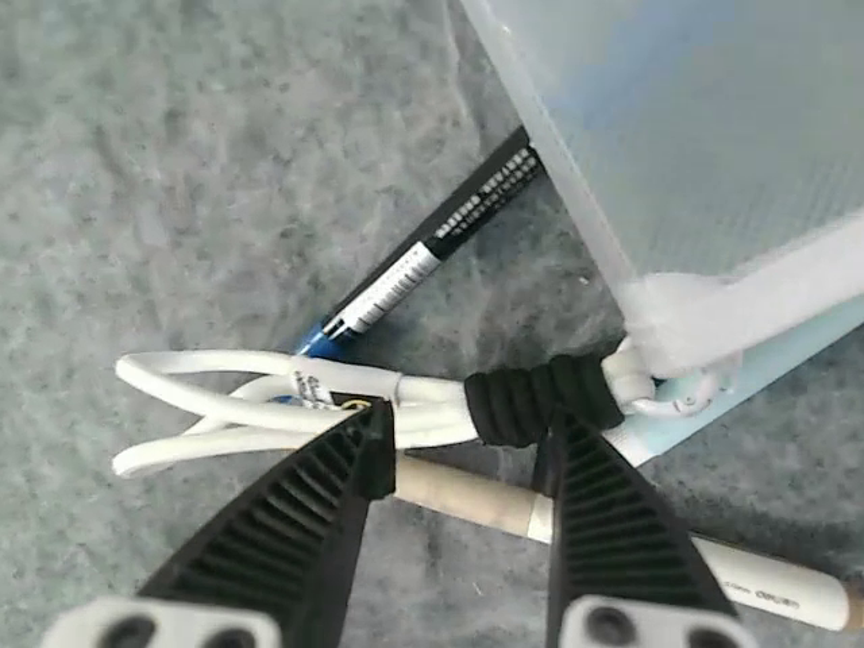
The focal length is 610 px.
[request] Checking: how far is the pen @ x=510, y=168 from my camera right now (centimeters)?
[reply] 14.5 cm from the camera.
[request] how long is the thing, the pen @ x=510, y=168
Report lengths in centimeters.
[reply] 8.2 cm.
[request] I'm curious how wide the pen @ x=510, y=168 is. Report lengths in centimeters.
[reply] It's about 1.1 cm across.
